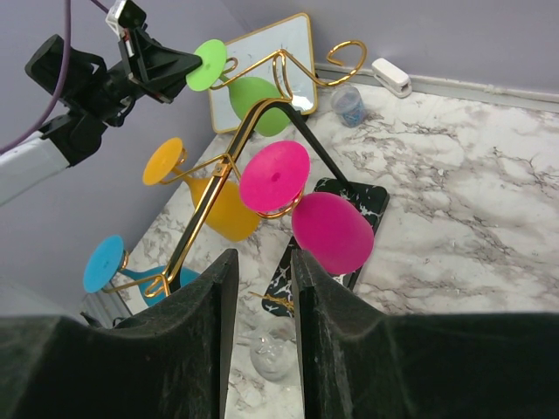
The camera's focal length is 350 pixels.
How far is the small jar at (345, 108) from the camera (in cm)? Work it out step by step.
Real span ≈ 5.5 cm
Edge pixels: (335, 113), (362, 100)
Span in pixels = √((362 − 335)² + (113 − 100)²) = 30 px
Depth = focal length × real span ÷ span in pixels = 350 × 5.5 ÷ 30 = 64.2 cm
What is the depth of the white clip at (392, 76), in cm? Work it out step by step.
Real span ≈ 4.4 cm
Edge pixels: (384, 86), (399, 69)
Span in pixels = √((399 − 384)² + (86 − 69)²) = 23 px
Depth = focal length × real span ÷ span in pixels = 350 × 4.4 ÷ 23 = 67.0 cm
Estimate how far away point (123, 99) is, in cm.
51.1
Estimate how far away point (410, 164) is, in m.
0.585
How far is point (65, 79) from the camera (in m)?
0.463
